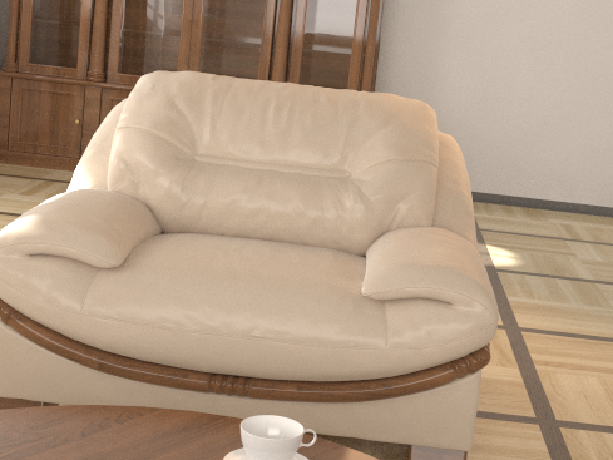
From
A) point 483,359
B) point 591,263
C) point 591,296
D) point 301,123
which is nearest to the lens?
point 483,359

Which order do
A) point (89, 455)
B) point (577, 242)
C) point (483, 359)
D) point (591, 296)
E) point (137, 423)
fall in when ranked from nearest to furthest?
point (89, 455) → point (137, 423) → point (483, 359) → point (591, 296) → point (577, 242)

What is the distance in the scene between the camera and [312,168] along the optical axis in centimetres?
330

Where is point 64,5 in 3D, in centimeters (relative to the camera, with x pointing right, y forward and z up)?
(-144, 663, 134)

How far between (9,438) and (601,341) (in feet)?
9.41

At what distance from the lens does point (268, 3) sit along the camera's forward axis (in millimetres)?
6528

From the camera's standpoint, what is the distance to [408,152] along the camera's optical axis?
3269 millimetres

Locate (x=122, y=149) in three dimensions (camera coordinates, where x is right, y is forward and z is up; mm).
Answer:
(-542, 3297, 237)

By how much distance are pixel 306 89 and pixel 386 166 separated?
0.39 meters

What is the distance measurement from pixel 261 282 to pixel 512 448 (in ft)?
2.90

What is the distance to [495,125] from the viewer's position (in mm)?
7126

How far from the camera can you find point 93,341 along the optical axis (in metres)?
2.80

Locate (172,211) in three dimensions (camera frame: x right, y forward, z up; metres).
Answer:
(-0.39, 3.26, 0.06)

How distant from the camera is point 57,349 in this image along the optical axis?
111 inches

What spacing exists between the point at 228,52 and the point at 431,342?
13.7 ft

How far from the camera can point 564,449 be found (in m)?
3.12

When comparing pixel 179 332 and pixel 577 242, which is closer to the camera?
pixel 179 332

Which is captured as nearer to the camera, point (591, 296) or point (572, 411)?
point (572, 411)

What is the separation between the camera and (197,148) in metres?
3.33

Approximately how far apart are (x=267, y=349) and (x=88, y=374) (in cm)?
47

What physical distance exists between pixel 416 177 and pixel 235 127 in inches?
22.2

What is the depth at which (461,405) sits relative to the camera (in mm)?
2802
